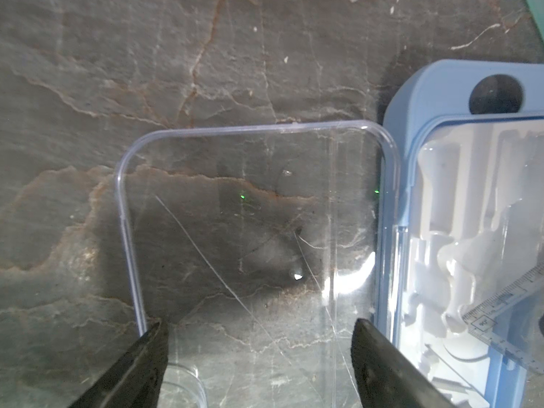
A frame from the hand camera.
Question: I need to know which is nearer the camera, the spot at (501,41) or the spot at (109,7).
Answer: Should be the spot at (109,7).

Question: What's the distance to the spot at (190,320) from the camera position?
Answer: Approximately 3.9 inches.

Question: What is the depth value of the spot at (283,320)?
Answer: Looks like 4.5 inches.

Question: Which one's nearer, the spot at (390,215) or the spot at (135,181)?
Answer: Should be the spot at (135,181).

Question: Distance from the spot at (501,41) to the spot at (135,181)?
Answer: Close to 7.2 inches.

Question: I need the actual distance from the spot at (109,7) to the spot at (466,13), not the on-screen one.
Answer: The distance is about 5.9 inches.

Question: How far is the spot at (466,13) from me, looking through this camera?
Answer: 4.6 inches, roughly.

